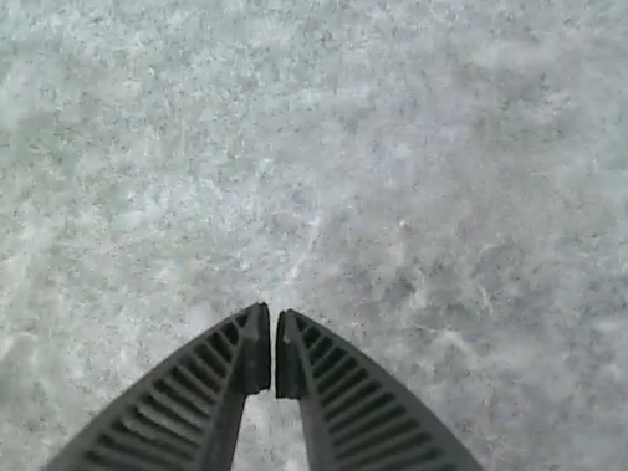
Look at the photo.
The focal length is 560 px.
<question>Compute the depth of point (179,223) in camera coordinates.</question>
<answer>Estimated at 192mm.</answer>
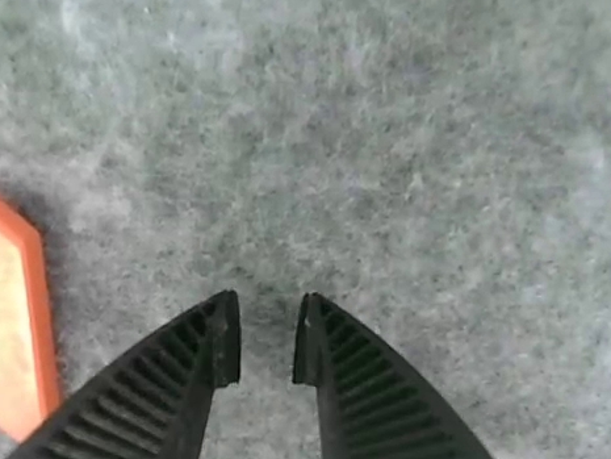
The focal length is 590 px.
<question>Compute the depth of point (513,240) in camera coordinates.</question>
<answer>Estimated at 123mm.</answer>
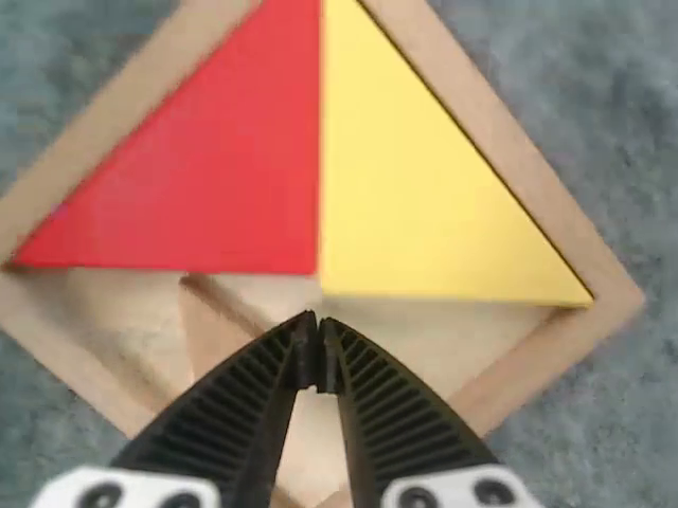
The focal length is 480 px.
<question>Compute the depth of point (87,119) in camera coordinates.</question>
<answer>Estimated at 103mm.</answer>
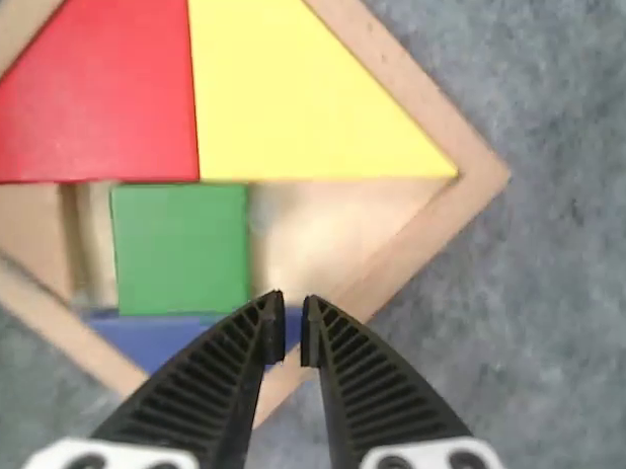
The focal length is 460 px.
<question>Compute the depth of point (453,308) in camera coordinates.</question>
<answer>Estimated at 140mm.</answer>
